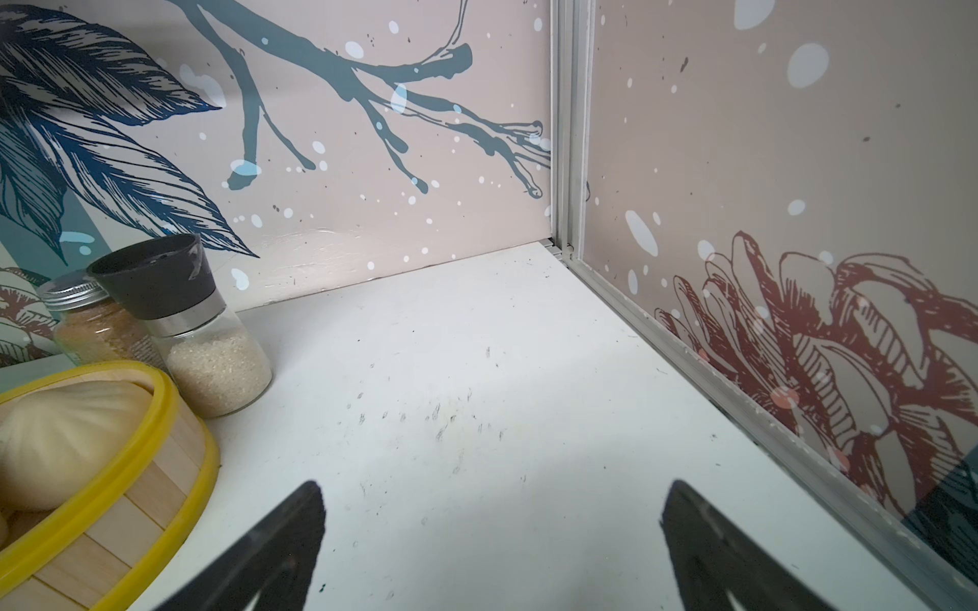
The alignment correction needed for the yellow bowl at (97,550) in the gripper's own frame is 19.4 centimetres left and 8.8 centimetres down.
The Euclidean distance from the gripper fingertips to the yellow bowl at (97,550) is 21.6 centimetres.
